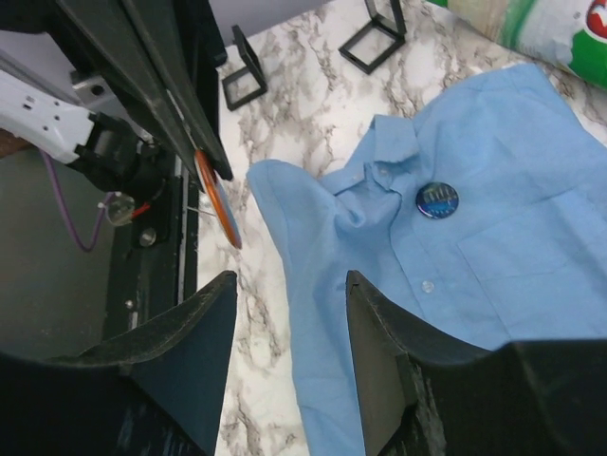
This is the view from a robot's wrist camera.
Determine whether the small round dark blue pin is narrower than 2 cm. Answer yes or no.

no

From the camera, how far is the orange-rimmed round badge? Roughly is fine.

approx. 15 cm

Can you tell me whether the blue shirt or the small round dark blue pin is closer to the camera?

the blue shirt

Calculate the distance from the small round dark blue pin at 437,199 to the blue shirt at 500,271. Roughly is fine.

approx. 10 cm

